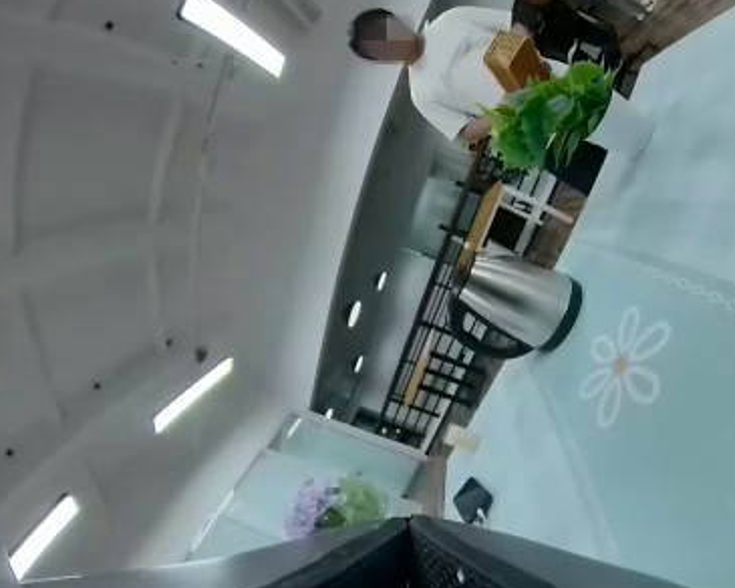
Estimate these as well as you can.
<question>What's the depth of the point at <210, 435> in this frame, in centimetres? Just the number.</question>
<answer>368.7</answer>
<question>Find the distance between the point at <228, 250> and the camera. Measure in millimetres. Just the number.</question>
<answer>3962</answer>
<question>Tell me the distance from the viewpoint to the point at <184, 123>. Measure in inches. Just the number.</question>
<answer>110.5</answer>
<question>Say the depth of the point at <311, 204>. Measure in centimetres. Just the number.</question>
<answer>388.0</answer>
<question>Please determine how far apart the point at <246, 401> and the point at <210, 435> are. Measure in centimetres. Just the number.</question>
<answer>84.0</answer>
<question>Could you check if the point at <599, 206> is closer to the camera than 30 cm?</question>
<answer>No.</answer>
